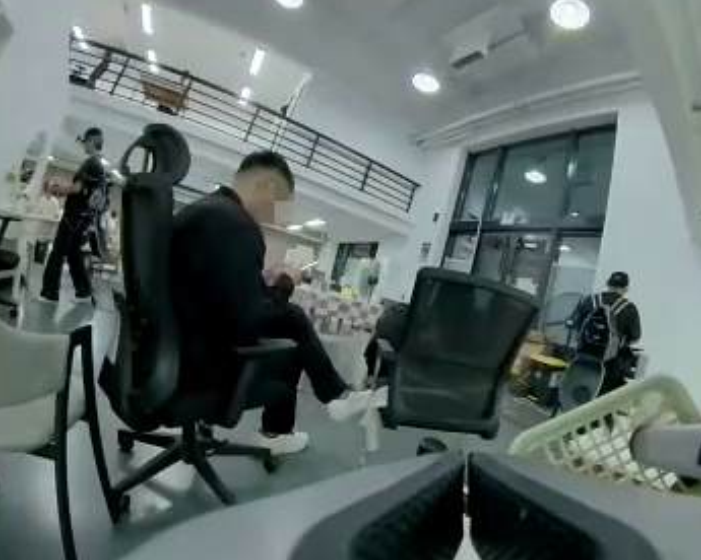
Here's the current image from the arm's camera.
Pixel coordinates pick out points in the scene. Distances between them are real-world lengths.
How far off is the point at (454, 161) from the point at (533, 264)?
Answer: 303.9 cm
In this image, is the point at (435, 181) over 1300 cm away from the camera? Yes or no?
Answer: no
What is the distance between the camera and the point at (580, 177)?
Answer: 384.0 cm
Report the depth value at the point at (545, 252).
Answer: 414.2 cm
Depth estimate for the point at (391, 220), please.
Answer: 671.1 cm
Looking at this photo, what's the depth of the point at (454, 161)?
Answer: 611.3 cm
